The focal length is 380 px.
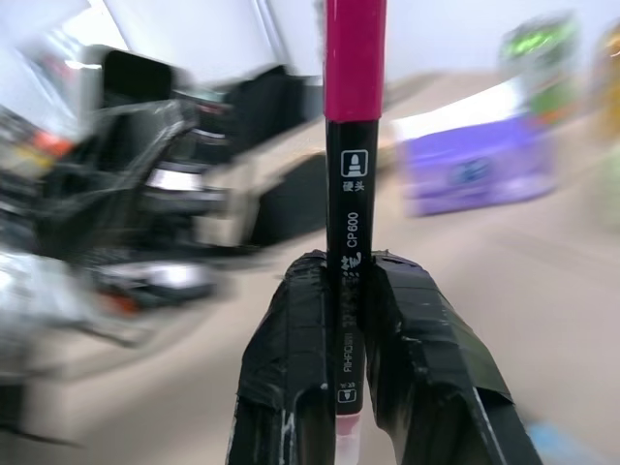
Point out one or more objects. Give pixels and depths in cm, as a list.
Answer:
- pink-capped pen (352, 242): 8.2 cm

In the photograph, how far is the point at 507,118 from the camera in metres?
0.338

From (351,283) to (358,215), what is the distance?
16 millimetres

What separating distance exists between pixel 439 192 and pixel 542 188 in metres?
0.088

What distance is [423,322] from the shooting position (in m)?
0.064

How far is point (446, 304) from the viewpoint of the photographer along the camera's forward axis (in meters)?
0.070

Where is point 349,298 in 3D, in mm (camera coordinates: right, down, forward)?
(10, 15, 87)

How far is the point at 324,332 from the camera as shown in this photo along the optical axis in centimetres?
6.3

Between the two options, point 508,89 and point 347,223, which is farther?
point 508,89

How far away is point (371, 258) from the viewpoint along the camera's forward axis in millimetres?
86

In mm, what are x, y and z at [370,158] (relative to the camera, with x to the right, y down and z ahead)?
(13, -15, 77)

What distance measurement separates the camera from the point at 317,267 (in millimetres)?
88

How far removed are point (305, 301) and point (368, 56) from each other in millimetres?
47

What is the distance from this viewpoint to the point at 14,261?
0.617 feet

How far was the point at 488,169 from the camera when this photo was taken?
0.333 meters

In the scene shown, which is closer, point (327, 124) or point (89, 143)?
point (327, 124)

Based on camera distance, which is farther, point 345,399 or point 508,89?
point 508,89

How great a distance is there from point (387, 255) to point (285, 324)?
1.35 inches
